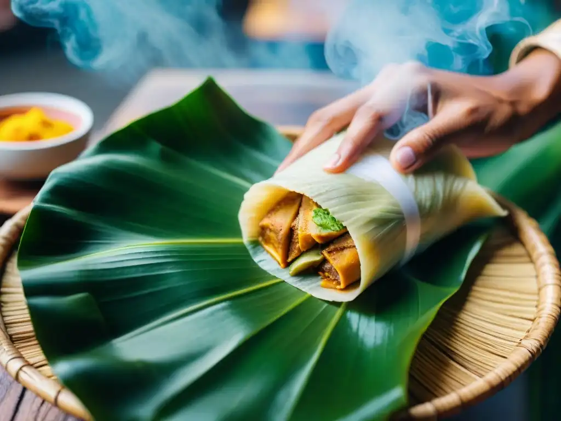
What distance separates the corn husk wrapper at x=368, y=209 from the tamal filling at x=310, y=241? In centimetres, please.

That's roughly 4.4 cm.

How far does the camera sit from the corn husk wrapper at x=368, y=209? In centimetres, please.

Depth: 47.7 cm.

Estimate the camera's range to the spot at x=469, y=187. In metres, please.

It's roughly 0.523 m from the lens.

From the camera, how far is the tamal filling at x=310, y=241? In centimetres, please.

The depth is 49.5 cm.

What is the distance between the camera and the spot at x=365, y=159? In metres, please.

The spot at x=365, y=159 sits about 0.505 m away.

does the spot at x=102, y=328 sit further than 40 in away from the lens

No

